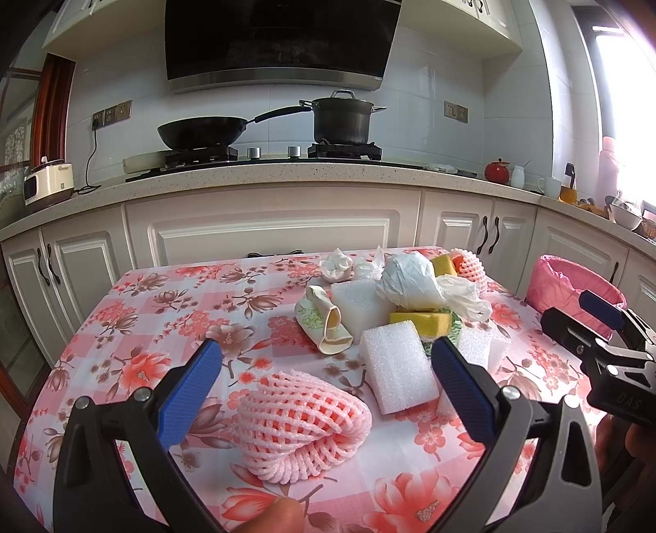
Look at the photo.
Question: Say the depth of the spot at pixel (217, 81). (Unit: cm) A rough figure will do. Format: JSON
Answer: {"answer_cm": 74}

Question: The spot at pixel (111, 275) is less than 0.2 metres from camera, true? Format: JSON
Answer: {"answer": false}

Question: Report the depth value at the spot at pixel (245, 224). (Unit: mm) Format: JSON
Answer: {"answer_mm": 543}

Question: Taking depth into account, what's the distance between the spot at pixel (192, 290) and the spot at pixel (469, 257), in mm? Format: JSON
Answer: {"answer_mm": 457}

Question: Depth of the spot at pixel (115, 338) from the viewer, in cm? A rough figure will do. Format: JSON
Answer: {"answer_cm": 27}

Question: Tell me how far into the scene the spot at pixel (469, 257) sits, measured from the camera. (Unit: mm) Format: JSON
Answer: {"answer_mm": 330}

